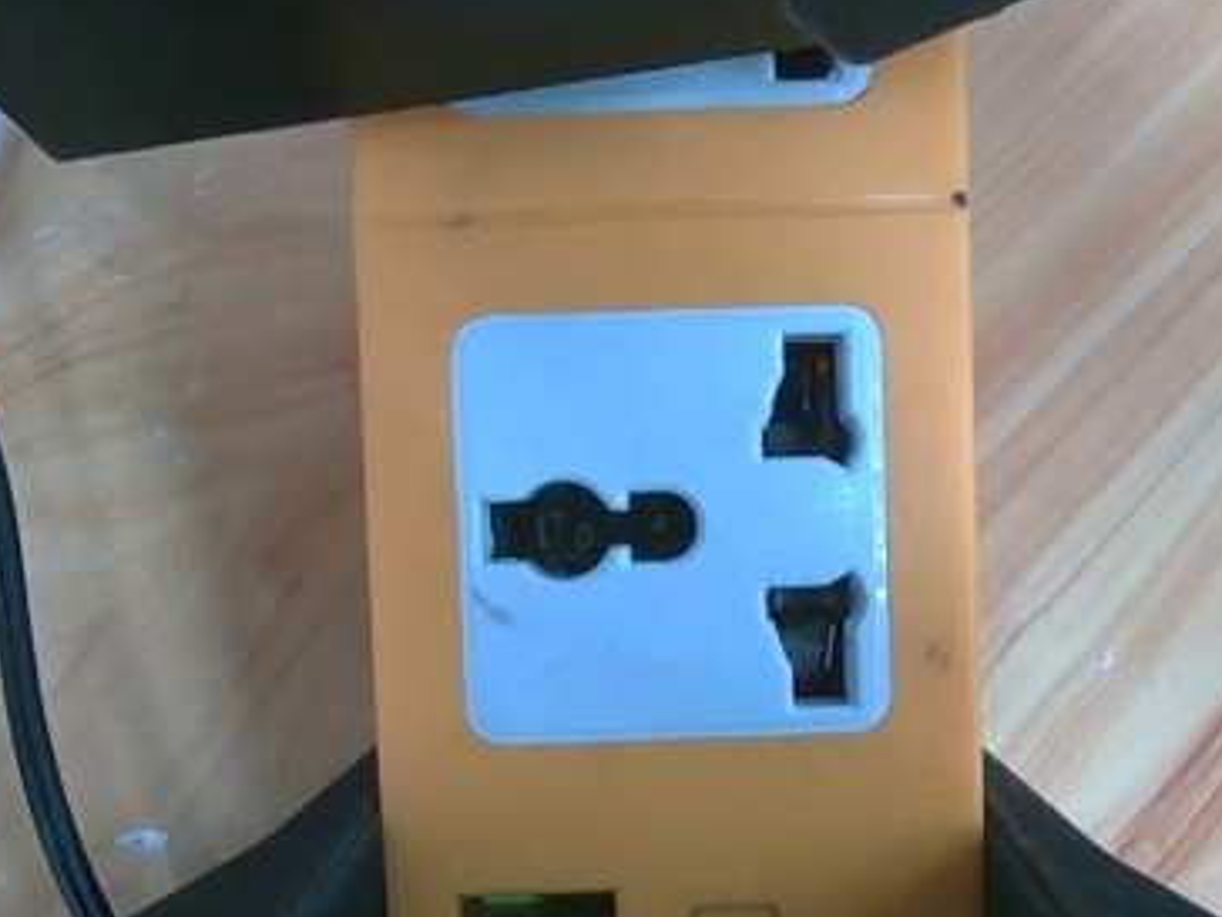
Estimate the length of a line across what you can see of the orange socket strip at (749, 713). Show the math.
Actual size ≈ 4.7 cm
Edge pixels: (381, 722), (979, 708)
Size in the image = √((979 − 381)² + (722 − 708)²) = 598 px
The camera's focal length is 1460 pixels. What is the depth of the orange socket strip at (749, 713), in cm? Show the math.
Distance = focal length × actual size ÷ size in the image = 1460 × 4.7 ÷ 598 = 11.5 cm
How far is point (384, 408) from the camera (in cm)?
11.2
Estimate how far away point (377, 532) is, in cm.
11.3
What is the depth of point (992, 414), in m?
0.186
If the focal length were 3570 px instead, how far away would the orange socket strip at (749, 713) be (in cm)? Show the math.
Distance = focal length × actual size ÷ size in the image = 3570 × 4.7 ÷ 598 = 28.1 cm
